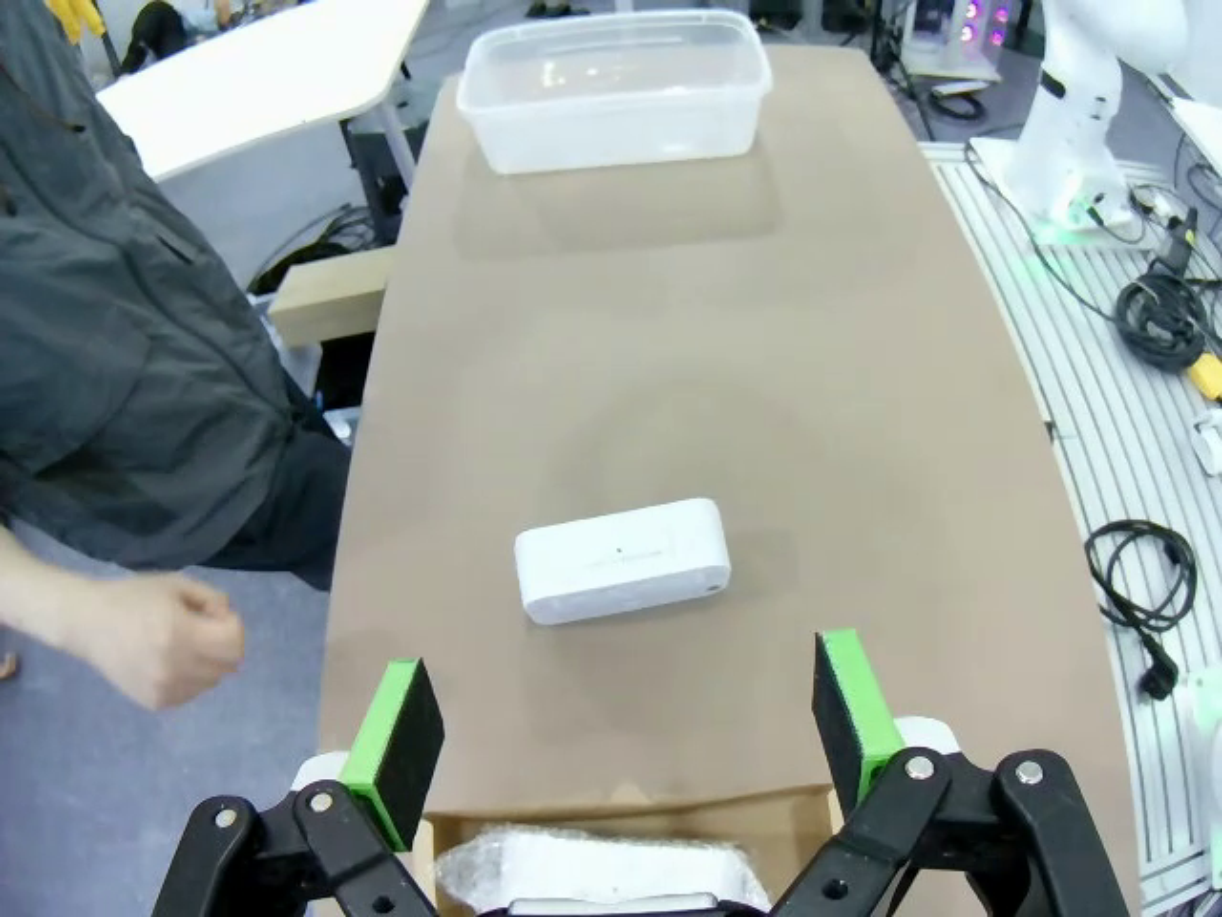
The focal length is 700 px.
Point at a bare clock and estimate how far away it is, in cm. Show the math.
Location: (625, 558)
Edge pixels: (519, 582), (724, 543)
Apparent size = √((724 - 519)² + (582 - 543)²) = 209 px
Actual size ≈ 13.0 cm
Depth = focal length × actual size / apparent size = 700 × 13.0 / 209 = 43.5 cm
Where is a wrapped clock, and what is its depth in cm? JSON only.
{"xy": [575, 870], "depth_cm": 33.0}
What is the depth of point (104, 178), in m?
0.440
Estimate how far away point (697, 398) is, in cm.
56.2
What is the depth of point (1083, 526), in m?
0.611
